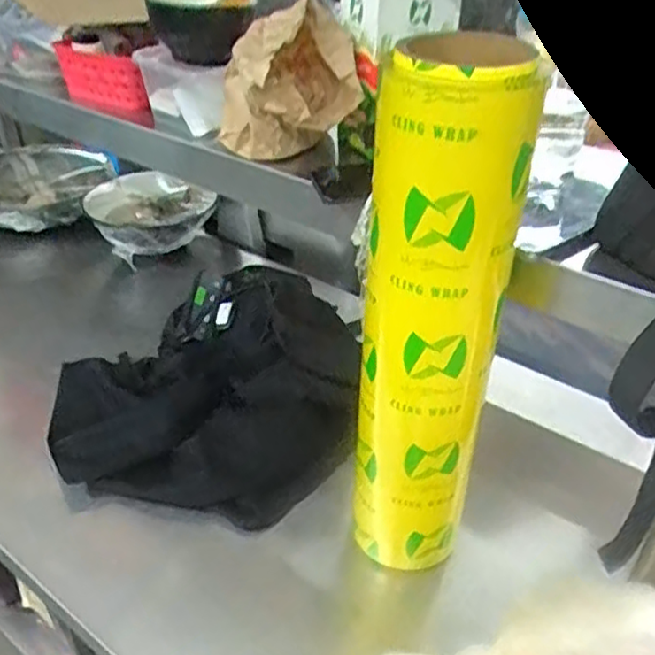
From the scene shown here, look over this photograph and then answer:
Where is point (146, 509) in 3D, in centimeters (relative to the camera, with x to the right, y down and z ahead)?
(-19.1, 19.2, 70.6)

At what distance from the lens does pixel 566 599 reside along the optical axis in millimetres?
501

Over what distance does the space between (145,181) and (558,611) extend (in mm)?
944

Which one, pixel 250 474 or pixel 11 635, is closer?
pixel 250 474

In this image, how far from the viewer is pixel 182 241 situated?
3.628 feet

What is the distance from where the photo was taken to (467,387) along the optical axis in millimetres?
527

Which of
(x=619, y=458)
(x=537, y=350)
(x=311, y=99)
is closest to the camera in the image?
(x=311, y=99)

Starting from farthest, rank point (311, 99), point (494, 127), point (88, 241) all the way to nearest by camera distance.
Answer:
1. point (88, 241)
2. point (311, 99)
3. point (494, 127)

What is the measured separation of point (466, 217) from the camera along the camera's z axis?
0.434 metres

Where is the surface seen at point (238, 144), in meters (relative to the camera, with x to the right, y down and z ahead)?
(-0.086, -0.177, 0.657)

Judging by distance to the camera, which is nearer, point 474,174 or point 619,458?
point 474,174

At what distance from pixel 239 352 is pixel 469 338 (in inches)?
13.94

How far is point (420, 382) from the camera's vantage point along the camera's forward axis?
20.22 inches

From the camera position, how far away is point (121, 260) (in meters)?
1.098

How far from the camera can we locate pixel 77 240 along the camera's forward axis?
1.209 metres

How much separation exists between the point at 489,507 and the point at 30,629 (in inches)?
36.82

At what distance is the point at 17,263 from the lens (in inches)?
50.27

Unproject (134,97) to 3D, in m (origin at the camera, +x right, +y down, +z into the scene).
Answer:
(-0.224, -0.265, 0.784)

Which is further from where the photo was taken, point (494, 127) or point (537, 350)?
point (537, 350)

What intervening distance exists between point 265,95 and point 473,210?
24.7cm

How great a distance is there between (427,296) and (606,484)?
493 mm

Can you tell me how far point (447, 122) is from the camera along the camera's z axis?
1.317 feet

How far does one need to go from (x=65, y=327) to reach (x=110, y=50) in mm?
735
